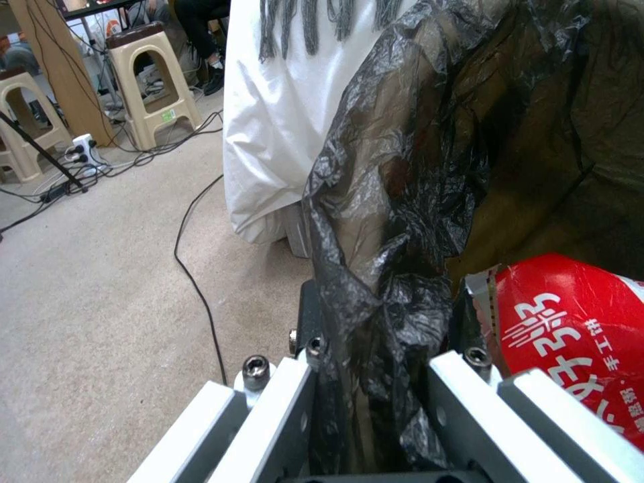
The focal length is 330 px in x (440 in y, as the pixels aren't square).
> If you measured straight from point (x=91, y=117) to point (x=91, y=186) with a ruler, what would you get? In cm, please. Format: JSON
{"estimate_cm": 52.8}
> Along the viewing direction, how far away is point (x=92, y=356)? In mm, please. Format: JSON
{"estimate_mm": 773}
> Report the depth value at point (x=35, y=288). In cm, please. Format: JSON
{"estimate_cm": 102.0}
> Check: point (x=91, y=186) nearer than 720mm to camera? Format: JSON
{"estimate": false}
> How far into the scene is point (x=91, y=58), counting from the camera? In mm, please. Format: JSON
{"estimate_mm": 2050}
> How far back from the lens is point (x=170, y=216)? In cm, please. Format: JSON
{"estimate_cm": 115.6}
